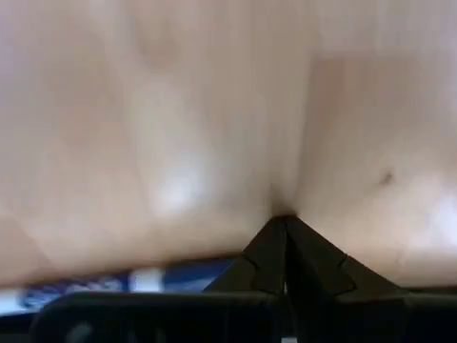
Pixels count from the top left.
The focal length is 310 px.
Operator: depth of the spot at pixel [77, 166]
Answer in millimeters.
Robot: 85mm
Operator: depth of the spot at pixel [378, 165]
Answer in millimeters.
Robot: 87mm
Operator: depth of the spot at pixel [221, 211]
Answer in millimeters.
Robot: 97mm
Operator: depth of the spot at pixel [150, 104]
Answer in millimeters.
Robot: 74mm
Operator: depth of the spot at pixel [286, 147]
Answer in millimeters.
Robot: 82mm
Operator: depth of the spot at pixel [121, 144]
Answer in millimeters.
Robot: 81mm
